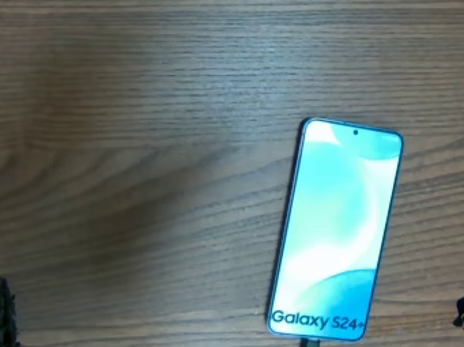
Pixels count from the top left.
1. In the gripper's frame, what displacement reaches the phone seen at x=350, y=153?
Right: 8.6 cm, down: 6.9 cm, forward: 20.5 cm.
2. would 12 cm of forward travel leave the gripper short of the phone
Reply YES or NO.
YES.
